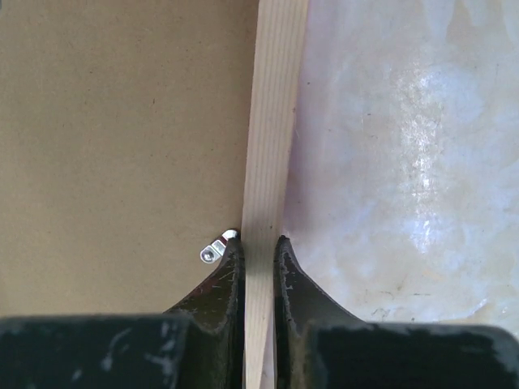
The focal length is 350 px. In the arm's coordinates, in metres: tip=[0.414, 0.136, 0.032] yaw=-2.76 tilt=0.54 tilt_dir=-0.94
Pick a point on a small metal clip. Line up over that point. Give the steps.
Small metal clip: pixel (213, 251)
Where the gripper would land: (267, 234)
Offset right in the image ≈ -0.026 m
Offset up in the image ≈ -0.010 m
Image right, in the arm's axes = (cos(yaw), sin(yaw)) = (cos(-2.76), sin(-2.76)) = (-0.928, -0.372)
Image up, in the arm's axes = (-sin(yaw), cos(yaw)) = (0.372, -0.928)
Move = offset right × image right + offset up × image up = -0.026 × (-0.928, -0.372) + (-0.010) × (0.372, -0.928) = (0.020, 0.019) m
New position = tip + move = (0.414, 0.136) + (0.020, 0.019) = (0.434, 0.155) m
Length of the move = √(0.020² + 0.019²) = 0.028 m
Lined up to begin with (within 0.02 m)? 0.028 ≥ 0.02, so no
